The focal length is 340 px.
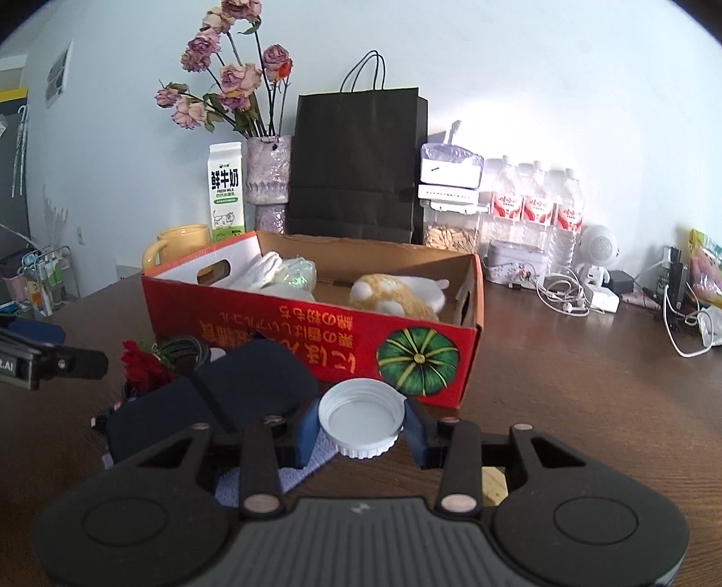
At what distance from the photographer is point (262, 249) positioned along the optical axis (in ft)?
1.640

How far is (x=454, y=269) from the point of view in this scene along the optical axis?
1.396 feet

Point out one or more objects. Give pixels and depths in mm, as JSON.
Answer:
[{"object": "white plastic lid", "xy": [361, 418], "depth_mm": 136}, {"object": "yellow plush toy", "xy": [397, 296], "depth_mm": 308}, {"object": "tabletop", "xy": [587, 398], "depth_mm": 259}]

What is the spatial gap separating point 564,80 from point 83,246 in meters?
1.955

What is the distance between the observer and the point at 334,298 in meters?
0.441

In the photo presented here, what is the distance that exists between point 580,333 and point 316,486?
0.386 m

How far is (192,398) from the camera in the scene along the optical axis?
0.178m

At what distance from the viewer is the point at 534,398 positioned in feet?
0.858

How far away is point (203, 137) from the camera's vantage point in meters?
0.774

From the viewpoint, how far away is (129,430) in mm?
152

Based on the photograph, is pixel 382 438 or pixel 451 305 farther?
pixel 451 305

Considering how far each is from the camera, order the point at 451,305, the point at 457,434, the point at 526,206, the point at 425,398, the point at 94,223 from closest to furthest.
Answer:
the point at 457,434 → the point at 425,398 → the point at 451,305 → the point at 526,206 → the point at 94,223

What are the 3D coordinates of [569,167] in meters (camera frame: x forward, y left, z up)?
(0.521, -0.414, 0.314)

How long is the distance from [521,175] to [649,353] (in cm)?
39.8

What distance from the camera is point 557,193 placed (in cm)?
53.1

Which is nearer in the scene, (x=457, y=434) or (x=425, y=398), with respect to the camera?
(x=457, y=434)

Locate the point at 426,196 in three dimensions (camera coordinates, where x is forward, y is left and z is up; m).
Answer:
(0.508, -0.103, 0.208)

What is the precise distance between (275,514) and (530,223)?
64.7cm
